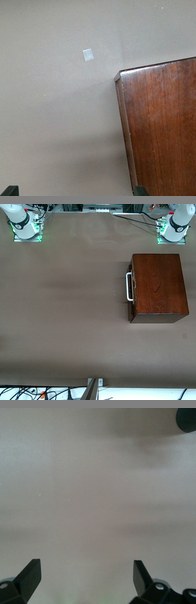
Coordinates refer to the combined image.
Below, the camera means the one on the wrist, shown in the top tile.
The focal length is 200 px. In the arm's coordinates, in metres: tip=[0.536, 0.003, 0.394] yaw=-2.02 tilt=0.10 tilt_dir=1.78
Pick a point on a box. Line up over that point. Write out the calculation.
Box: pixel (188, 139)
Spot straight below the gripper: (96, 117)
Gap right in the picture ~ 0.169 m
Gap up in the picture ~ -0.008 m
Picture right, in the arm's axes = (cos(yaw), sin(yaw)) = (cos(-2.02), sin(-2.02)) = (-0.434, -0.901)
Picture up, in the arm's axes = (-sin(yaw), cos(yaw)) = (0.901, -0.434)
Move = gap right * picture right + gap up * picture up = 0.169 * (-0.434, -0.901) + (-0.008) * (0.901, -0.434) = (-0.081, -0.149) m
Goal = tip + move = (0.536, 0.003) + (-0.081, -0.149) = (0.455, -0.146) m
Distance to move = sqrt((-0.081)**2 + (-0.149)**2) = 0.170 m
Already lined up (within 0.02 m)? 0.170 >= 0.02, so no
